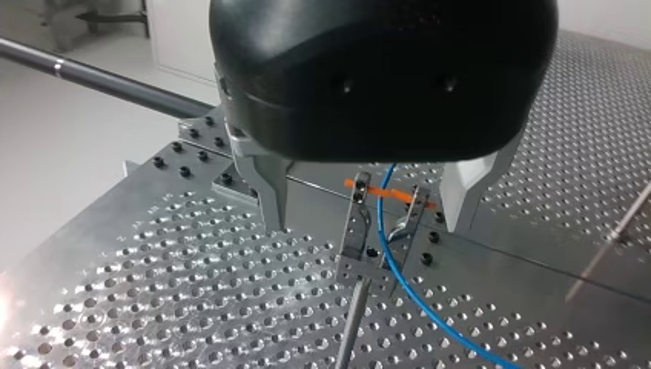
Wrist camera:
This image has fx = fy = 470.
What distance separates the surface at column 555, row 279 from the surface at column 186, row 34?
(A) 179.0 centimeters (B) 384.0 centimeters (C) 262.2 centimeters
A
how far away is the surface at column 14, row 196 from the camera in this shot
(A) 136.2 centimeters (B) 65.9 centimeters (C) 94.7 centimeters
A
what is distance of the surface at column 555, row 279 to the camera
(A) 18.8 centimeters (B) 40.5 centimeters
B
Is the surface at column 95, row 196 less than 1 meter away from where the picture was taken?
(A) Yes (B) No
B
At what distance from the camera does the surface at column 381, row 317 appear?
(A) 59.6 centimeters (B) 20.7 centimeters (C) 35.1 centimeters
C
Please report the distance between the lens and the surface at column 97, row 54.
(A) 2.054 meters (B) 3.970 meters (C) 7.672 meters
A
